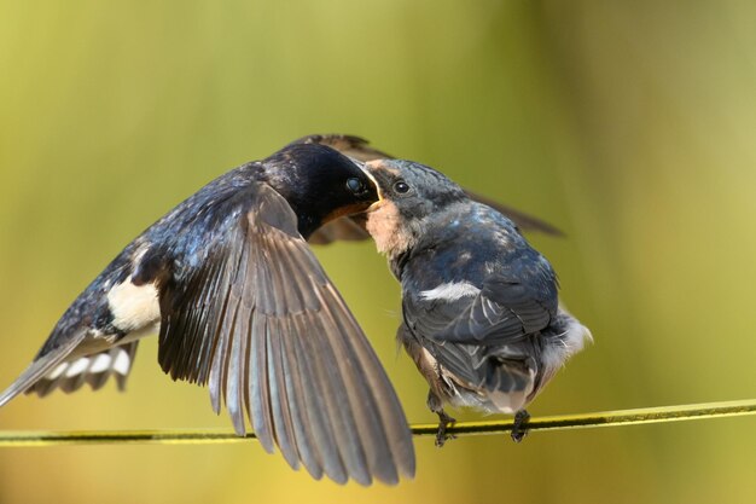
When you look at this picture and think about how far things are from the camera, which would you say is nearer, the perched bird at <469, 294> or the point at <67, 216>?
perched bird at <469, 294>
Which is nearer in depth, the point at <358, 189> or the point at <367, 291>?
point at <358, 189>
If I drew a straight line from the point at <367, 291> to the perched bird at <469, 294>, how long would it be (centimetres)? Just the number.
19.2
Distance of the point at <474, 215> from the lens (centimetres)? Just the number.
50.8
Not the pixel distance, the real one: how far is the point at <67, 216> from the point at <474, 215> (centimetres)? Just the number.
24.7
